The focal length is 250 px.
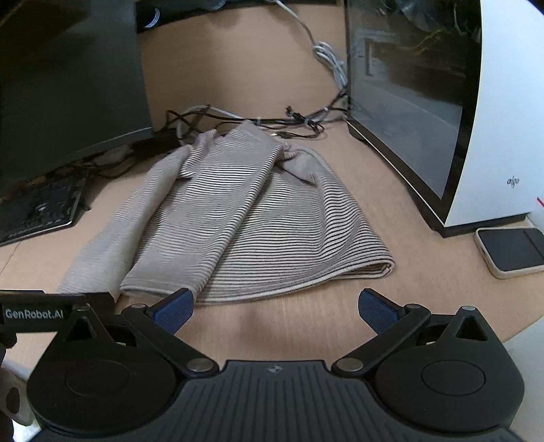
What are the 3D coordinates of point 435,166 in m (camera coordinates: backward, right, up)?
(-0.225, 0.168, 0.072)

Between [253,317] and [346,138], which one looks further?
[346,138]

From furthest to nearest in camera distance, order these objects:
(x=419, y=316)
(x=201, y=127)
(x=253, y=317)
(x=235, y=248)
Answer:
(x=201, y=127)
(x=235, y=248)
(x=253, y=317)
(x=419, y=316)

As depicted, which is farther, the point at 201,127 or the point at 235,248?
the point at 201,127

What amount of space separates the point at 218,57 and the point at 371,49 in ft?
1.012

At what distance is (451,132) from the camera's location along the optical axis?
185 mm

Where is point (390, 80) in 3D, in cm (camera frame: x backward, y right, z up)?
(-27.5, 15.4, 20.9)

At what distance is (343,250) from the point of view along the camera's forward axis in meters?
0.216

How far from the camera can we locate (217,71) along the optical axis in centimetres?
44.7

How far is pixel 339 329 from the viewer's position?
18.4cm

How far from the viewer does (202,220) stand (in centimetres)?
27.8

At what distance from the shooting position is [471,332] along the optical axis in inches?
2.71

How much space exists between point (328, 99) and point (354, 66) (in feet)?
0.423

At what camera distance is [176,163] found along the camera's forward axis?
0.350 m

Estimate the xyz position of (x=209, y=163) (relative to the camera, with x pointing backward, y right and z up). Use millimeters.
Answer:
(-348, -97, 102)

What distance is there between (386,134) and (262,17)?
0.347m

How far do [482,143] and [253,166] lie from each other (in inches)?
10.89

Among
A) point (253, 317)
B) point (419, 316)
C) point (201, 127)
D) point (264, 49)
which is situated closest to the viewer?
point (419, 316)

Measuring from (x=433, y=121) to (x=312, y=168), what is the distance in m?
0.157

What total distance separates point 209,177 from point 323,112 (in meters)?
0.301

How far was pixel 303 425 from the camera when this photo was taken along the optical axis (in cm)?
3.8

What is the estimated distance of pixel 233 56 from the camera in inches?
16.84

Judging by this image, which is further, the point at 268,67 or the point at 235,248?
the point at 268,67
